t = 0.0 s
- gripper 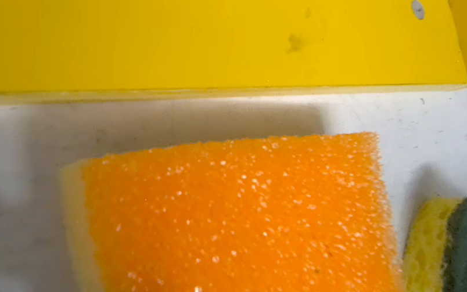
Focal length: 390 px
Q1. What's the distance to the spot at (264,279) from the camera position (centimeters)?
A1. around 11.8 centimetres

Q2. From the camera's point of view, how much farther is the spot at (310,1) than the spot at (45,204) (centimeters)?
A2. around 6.1 centimetres

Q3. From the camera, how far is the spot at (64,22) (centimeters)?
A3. around 10.1 centimetres

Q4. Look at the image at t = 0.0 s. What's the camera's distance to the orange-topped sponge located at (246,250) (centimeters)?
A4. around 11.5 centimetres

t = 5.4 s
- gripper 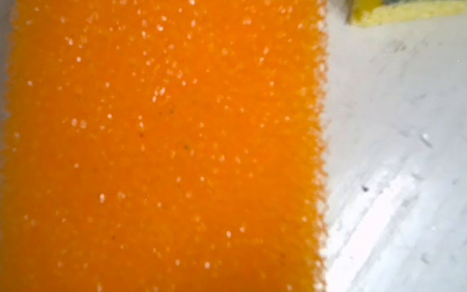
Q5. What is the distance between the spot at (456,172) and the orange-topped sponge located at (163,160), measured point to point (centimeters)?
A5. around 7.7 centimetres

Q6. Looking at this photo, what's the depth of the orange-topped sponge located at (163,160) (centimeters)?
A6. around 7.8 centimetres

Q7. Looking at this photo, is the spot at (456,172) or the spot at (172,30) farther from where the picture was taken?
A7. the spot at (456,172)

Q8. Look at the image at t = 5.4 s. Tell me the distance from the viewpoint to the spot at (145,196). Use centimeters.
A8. around 7.7 centimetres

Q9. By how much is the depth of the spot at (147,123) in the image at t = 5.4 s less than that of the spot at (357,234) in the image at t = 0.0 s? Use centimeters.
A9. 6.9 centimetres

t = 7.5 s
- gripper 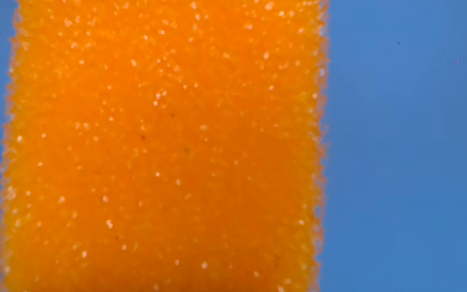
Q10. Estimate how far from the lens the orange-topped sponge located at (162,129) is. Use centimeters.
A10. around 7.6 centimetres

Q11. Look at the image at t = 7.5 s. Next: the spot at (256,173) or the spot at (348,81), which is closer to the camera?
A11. the spot at (256,173)

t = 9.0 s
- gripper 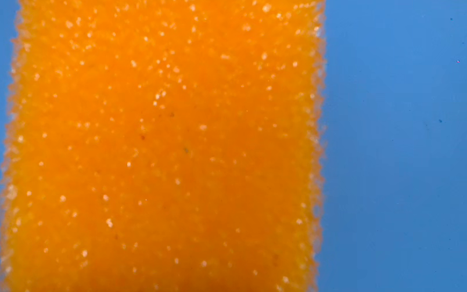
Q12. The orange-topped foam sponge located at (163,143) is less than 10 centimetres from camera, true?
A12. yes

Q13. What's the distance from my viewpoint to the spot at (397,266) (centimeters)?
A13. around 14.2 centimetres

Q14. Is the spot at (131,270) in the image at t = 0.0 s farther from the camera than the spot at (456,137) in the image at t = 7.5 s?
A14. no

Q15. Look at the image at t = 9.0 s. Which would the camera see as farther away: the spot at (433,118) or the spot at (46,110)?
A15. the spot at (433,118)

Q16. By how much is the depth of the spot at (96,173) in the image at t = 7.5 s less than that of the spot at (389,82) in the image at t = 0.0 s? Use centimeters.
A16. 11.4 centimetres

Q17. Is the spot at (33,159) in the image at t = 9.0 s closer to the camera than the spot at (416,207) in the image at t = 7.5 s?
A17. yes

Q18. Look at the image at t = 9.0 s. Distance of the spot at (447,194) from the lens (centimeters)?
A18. around 16.0 centimetres

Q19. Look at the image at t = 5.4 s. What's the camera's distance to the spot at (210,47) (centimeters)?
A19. around 8.1 centimetres

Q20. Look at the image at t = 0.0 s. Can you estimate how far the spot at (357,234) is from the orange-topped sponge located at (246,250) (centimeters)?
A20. around 4.8 centimetres

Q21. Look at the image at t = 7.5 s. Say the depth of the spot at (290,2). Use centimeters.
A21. around 8.4 centimetres

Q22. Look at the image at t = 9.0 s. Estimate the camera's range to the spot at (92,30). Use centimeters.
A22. around 7.5 centimetres

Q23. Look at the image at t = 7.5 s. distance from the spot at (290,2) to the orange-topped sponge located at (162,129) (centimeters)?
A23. around 3.7 centimetres

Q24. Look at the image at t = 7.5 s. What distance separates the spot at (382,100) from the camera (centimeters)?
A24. around 21.6 centimetres

